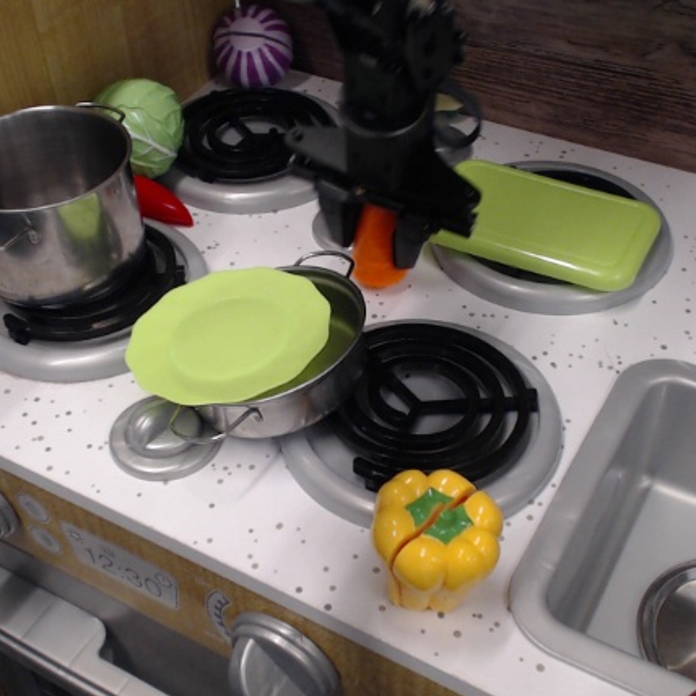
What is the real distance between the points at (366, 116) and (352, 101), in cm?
1.0
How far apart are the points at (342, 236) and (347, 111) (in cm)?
9.7
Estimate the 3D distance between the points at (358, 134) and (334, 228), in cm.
7.7
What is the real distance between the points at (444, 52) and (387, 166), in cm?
6.4
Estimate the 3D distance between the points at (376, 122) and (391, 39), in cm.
3.7
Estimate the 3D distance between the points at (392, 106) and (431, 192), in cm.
5.9
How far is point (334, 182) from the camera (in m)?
0.495
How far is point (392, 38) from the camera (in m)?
0.412
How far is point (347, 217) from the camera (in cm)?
51.8
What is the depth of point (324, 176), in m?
0.497
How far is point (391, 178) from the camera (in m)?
0.470
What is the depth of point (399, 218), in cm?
48.9
